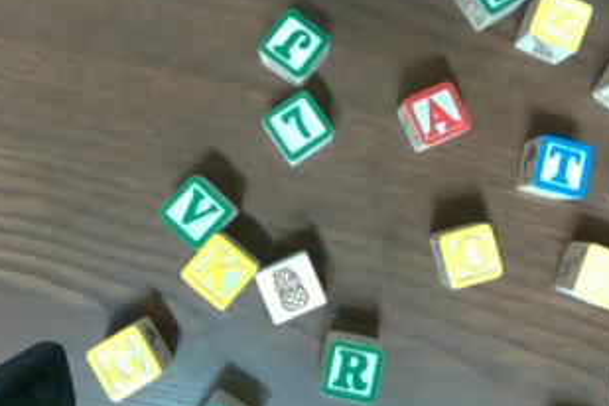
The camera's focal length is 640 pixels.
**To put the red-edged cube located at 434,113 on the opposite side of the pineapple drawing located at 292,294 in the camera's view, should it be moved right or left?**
Left

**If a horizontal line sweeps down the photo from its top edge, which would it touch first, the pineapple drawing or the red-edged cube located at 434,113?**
The red-edged cube

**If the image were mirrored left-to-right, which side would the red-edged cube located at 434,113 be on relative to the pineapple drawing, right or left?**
Left

